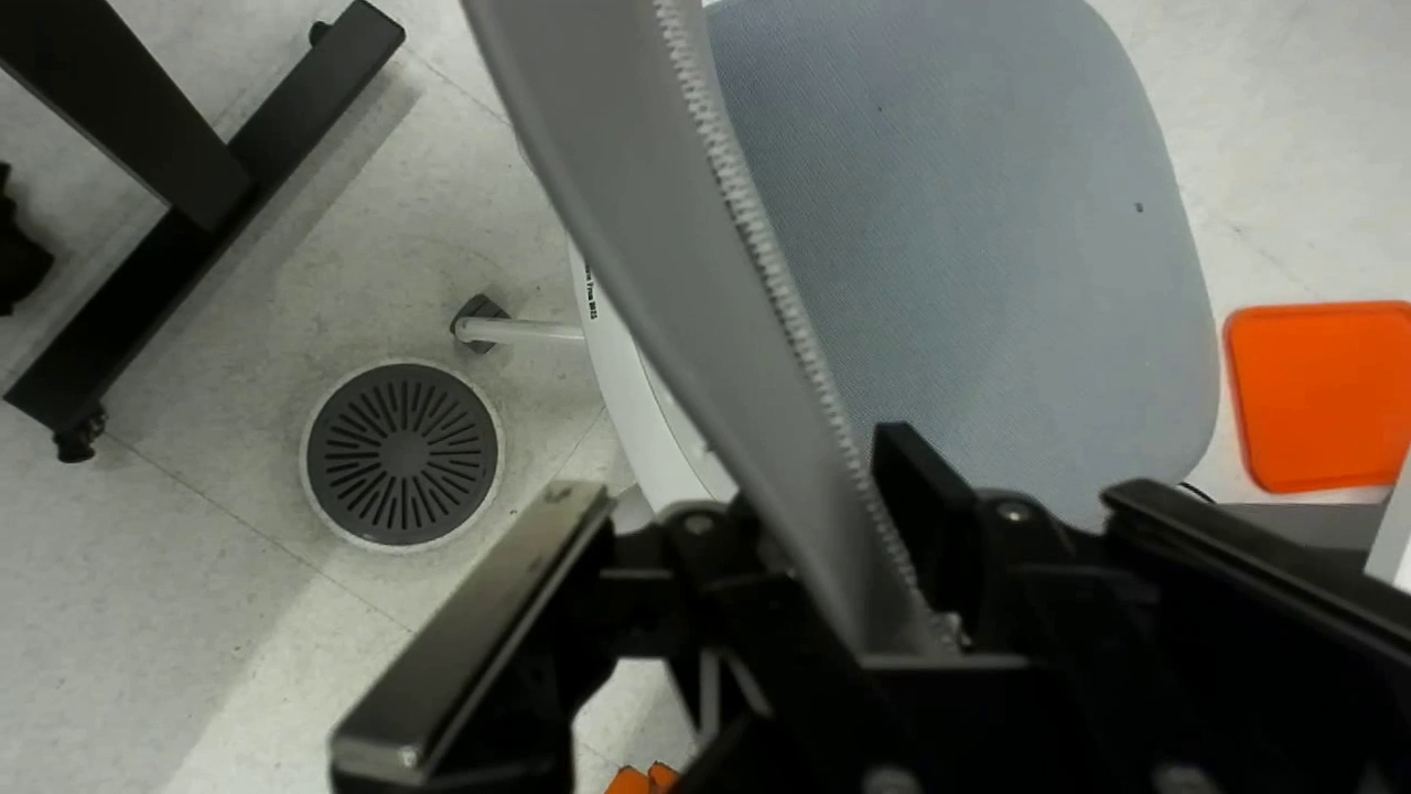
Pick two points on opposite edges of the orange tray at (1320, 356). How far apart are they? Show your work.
Actual size ≈ 30.7 cm
Opposite edges: (1317, 304), (1325, 488)
Size in pixels = sqrt((1325 - 1317)^2 + (488 - 304)^2) = 184 px
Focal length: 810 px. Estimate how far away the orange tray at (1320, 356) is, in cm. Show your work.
Distance = focal length * actual size / size in pixels = 810 * 30.7 / 184 = 135.1 cm
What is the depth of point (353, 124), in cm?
106.2
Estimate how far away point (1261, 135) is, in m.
1.391
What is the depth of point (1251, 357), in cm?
131.2
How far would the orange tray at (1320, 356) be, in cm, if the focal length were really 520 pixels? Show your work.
Distance = focal length * actual size / size in pixels = 520 * 30.7 / 184 = 86.8 cm
